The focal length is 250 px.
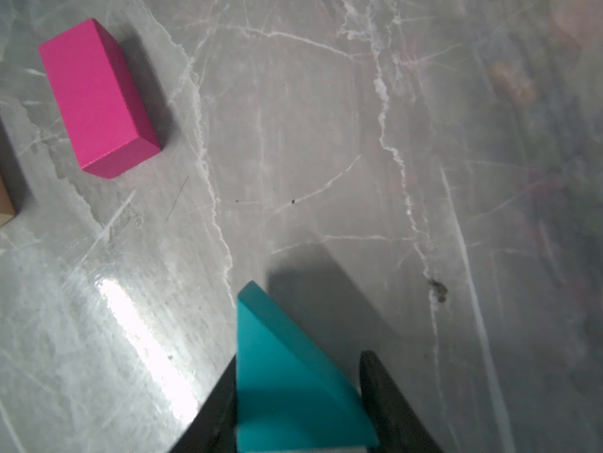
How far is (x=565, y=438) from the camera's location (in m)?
0.101

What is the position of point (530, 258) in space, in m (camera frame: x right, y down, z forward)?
(0.094, 0.012, 0.108)

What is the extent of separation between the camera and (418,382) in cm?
10.4

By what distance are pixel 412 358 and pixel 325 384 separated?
0.151 ft

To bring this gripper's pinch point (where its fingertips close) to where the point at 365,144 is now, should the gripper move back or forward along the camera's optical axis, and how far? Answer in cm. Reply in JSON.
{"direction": "forward", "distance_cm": 1.9}

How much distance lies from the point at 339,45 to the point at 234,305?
0.121m

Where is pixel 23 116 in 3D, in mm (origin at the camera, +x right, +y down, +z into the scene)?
(-138, -51, 120)

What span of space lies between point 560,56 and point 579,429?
0.144 metres

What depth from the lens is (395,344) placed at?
0.345 ft

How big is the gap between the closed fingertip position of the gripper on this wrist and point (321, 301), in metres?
0.025

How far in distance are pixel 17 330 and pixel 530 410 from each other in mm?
216

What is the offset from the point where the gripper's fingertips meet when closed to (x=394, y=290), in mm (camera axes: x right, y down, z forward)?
(37, -25, 12)

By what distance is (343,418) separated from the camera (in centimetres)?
7.6

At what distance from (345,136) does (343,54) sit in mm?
37

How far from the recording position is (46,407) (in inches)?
4.14

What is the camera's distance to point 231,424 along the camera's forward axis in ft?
0.236

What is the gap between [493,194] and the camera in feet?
0.364

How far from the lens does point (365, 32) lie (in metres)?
0.120

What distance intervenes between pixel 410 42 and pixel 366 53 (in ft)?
0.068

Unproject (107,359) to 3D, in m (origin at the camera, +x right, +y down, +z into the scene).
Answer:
(-0.084, 0.053, 0.106)

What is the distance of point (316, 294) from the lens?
108 mm

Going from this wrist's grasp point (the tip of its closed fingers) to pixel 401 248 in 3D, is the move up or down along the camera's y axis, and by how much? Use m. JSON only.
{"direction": "up", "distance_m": 0.041}
